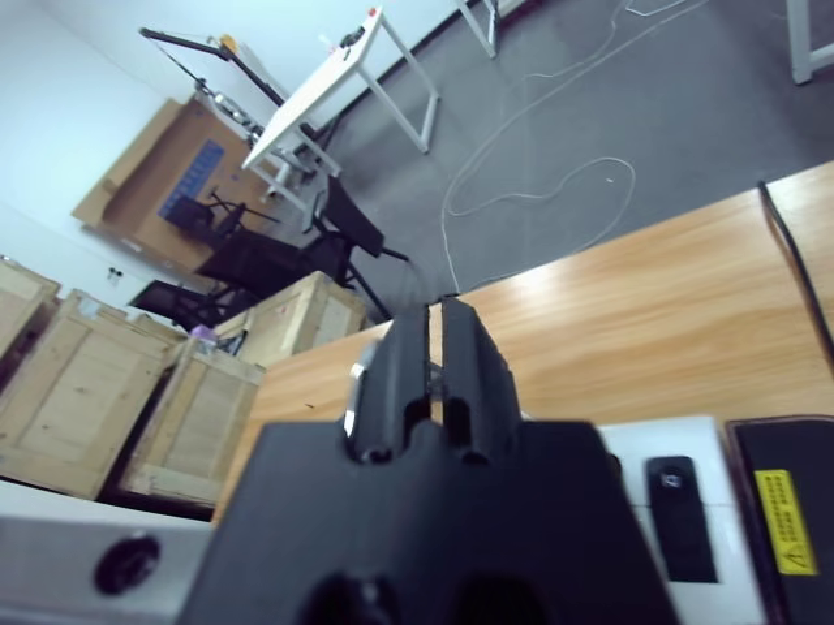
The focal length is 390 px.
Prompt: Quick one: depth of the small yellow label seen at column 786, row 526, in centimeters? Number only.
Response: 17.1

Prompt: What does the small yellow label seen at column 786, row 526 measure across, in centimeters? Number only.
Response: 1.5

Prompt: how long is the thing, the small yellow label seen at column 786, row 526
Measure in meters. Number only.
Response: 0.045

